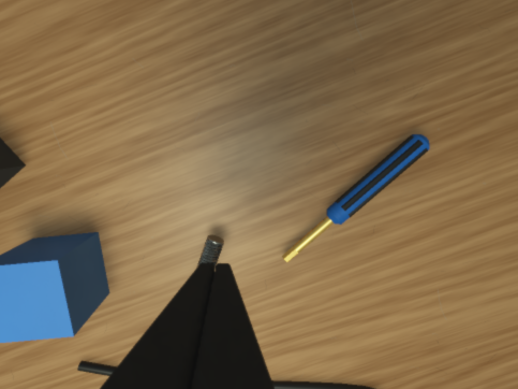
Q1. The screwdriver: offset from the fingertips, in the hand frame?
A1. right: 8.9 centimetres, then up: 2.9 centimetres, then forward: 5.0 centimetres

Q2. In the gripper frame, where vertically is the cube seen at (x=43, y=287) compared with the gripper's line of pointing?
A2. down: 2.0 centimetres

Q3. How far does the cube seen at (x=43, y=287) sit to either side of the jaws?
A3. left: 9.5 centimetres

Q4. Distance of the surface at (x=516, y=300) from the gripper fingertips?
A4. ~22.3 centimetres

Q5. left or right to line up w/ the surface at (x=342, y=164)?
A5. right

